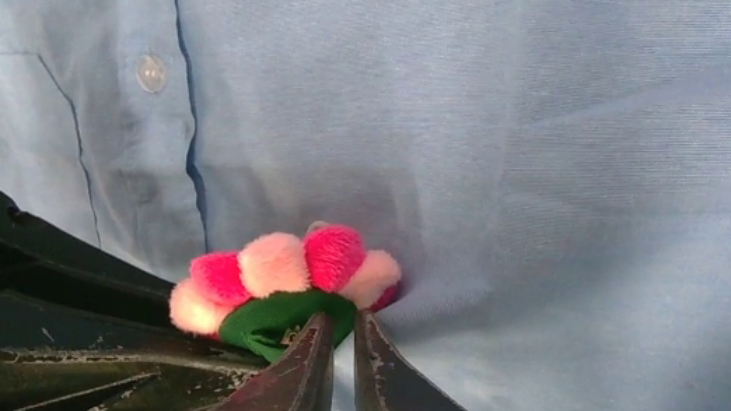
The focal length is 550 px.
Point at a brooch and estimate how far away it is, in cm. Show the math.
Pixel: (284, 276)
Opposite edges: (173, 323), (397, 264)
Size in the image = √((397 - 173)² + (323 - 264)²) = 232 px
Physical size ≈ 6.2 cm
Depth = focal length · physical size / size in the image = 550 · 6.2 / 232 = 14.7 cm
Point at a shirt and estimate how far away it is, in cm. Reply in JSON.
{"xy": [581, 118], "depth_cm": 12.1}
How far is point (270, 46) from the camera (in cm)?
15.4
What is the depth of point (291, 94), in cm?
15.6
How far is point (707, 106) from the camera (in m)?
0.109
